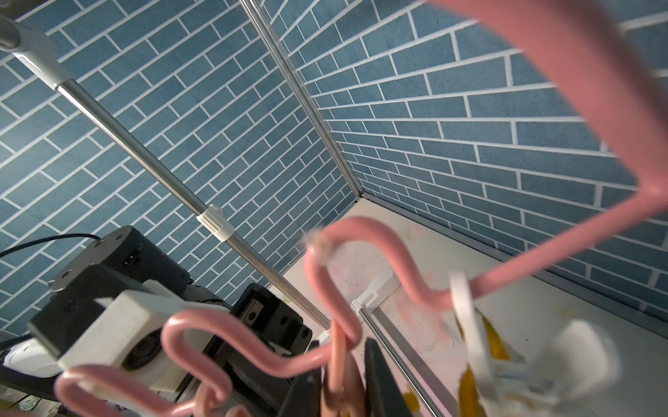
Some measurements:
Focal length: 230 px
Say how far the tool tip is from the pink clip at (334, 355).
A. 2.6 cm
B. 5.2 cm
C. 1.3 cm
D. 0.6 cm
A
